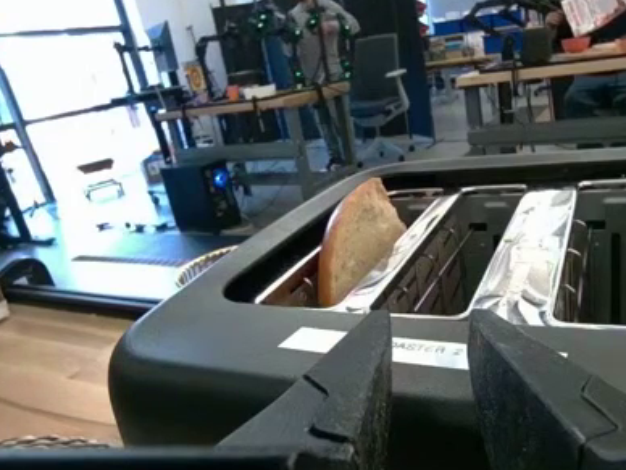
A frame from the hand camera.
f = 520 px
What's the front-to-back distance from the surface at (247, 273) to the surface at (141, 75), relative to the camera?
A. 6.73 metres B. 3.40 metres
B
So how much further back is the surface at (460, 36) than the surface at (236, 120), then?
A. 0.64 metres B. 0.44 metres C. 0.30 metres
A
For the log: distance between the surface at (247, 273) and the surface at (141, 75)?
A. 6.08 metres B. 3.72 metres
B
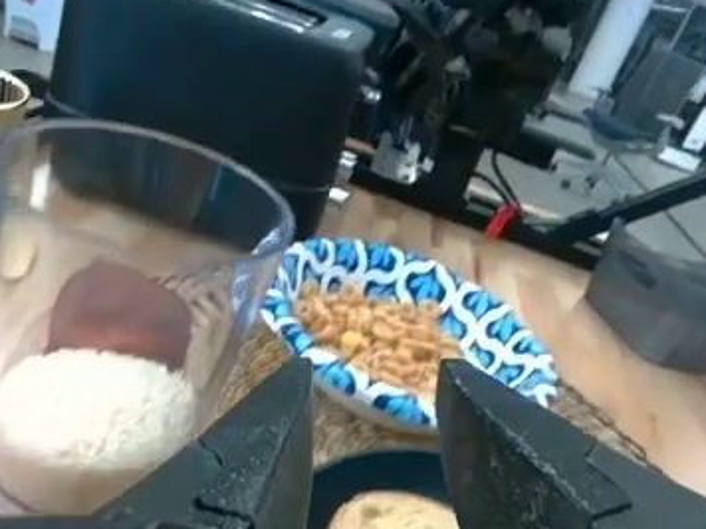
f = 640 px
What's the front-to-back distance from the surface at (304, 310) to the surface at (231, 131), relative to the camera?
A. 0.04 metres B. 0.07 metres
B
For the log: distance between the surface at (524, 347) and the surface at (556, 129)?
A. 0.50 metres B. 0.77 metres C. 1.16 metres D. 0.33 metres
B
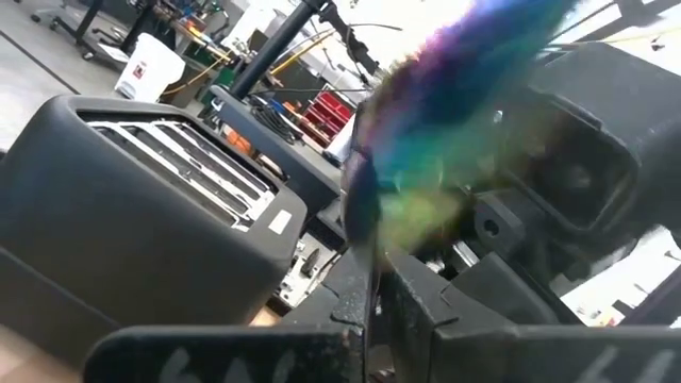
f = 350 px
What's the front-to-back distance from the surface at (335, 288) to the surface at (232, 184), relative to the camera?
A. 0.29 metres B. 0.14 metres C. 0.07 metres
A
For the log: distance between the surface at (232, 184) and the surface at (317, 211)?
A. 0.30 metres B. 0.16 metres C. 0.55 metres
C
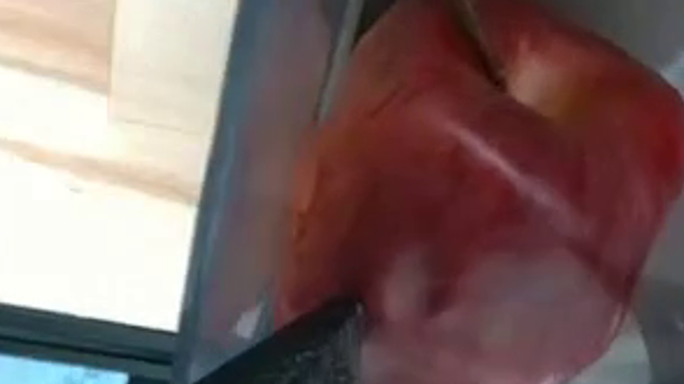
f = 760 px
For the log: distance between the surface at (475, 359) and the surface at (22, 264)?
A. 0.12 metres B. 0.25 metres
A
